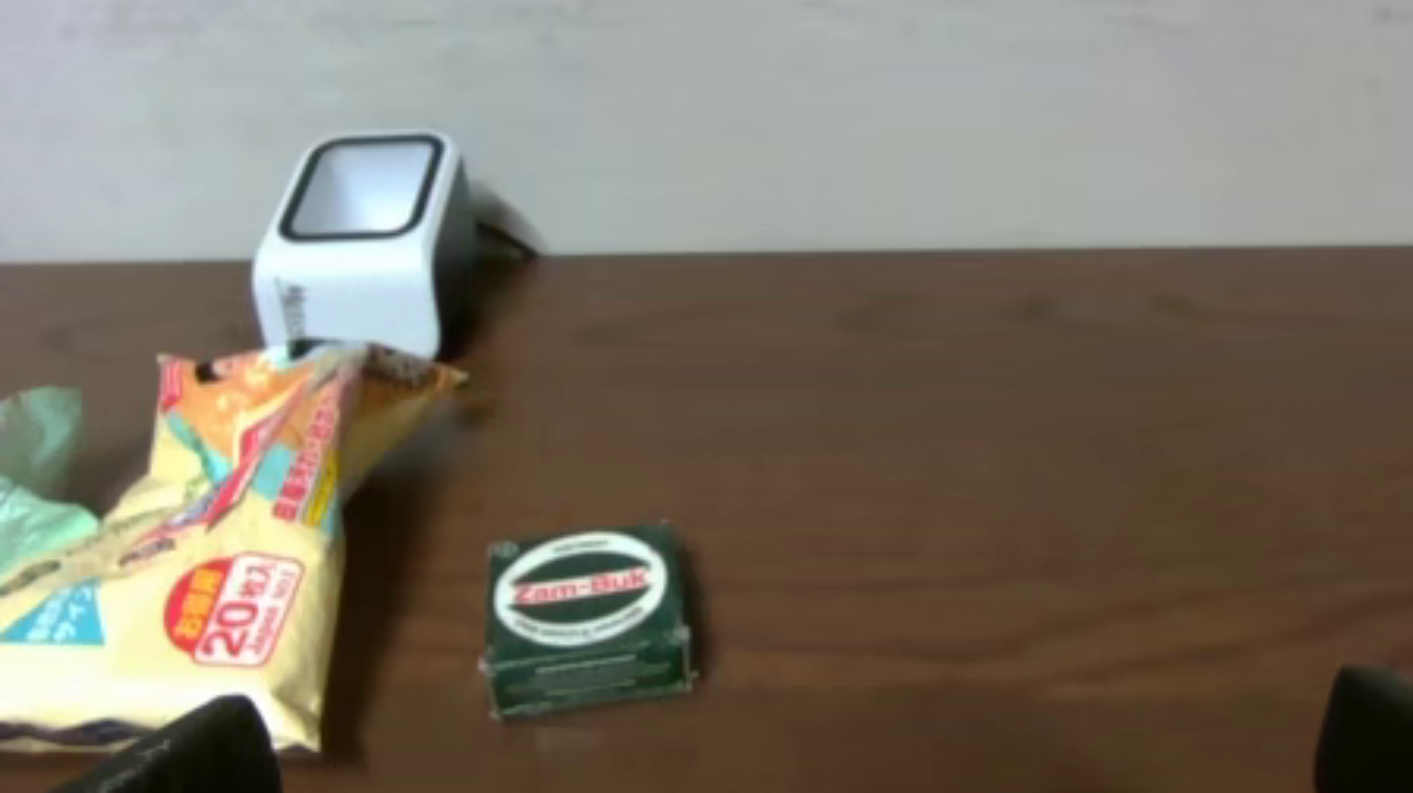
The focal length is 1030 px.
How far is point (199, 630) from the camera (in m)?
0.290
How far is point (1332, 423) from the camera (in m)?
0.431
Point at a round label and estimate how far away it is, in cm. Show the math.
Position in the image: (580, 590)
Edge pixels: (495, 590), (665, 590)
Size in the image = 665 - 495 = 170 px
True size: about 5.6 cm
Depth = focal length * true size / size in the image = 1030 * 5.6 / 170 = 33.9 cm
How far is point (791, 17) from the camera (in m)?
0.542
